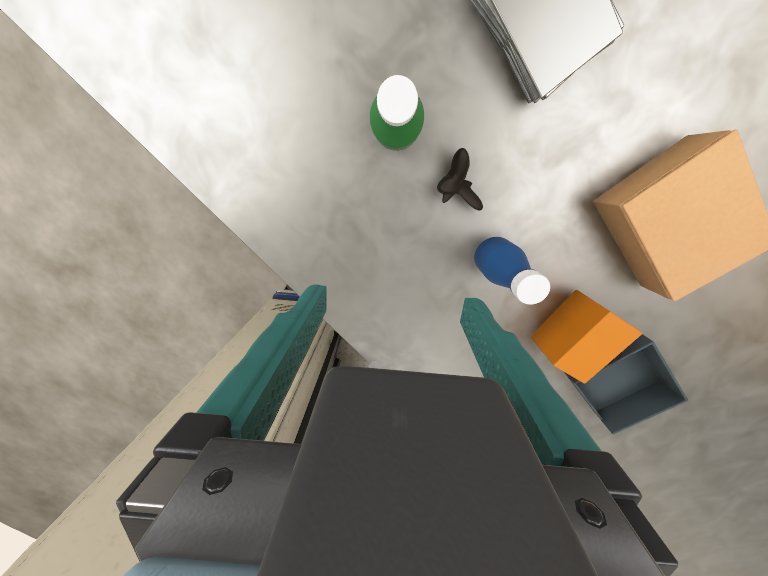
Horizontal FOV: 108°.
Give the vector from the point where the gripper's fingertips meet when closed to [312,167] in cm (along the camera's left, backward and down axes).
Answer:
(10.1, -20.4, -16.9)

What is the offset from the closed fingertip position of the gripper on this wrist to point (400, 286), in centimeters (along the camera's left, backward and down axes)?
(-1.9, -26.5, -1.2)

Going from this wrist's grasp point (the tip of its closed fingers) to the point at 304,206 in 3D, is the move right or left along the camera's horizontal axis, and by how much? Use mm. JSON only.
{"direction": "left", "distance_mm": 117}

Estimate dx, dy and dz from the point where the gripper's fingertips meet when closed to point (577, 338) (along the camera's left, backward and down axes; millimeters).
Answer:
(-254, -210, 58)

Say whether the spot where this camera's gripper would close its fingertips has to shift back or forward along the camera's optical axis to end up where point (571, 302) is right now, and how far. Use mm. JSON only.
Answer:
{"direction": "forward", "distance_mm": 250}

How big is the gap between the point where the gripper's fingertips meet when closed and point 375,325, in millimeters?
299

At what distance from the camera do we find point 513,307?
44.0 cm

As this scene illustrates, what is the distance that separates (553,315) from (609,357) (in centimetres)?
8.7

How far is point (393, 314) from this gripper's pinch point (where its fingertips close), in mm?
286

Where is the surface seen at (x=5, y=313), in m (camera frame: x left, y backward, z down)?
(1.904, -1.412, 0.128)

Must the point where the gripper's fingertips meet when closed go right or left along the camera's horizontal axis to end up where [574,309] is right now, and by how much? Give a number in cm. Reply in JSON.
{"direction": "right", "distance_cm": 27.0}

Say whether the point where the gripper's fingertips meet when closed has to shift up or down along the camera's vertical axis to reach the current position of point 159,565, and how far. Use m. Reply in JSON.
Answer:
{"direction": "down", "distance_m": 0.029}

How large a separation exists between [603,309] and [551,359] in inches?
3.69

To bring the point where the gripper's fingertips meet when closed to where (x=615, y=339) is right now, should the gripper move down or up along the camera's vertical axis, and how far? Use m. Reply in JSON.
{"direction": "down", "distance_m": 0.058}

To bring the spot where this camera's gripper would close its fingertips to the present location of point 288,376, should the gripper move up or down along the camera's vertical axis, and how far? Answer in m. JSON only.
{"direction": "down", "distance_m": 0.024}

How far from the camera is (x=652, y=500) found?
60.3cm

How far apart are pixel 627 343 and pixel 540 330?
104 mm

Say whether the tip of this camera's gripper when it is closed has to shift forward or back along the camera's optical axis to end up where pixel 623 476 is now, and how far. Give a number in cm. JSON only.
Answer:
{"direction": "back", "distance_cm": 10.2}

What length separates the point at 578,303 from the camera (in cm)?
40.6

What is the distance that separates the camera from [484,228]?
395 mm
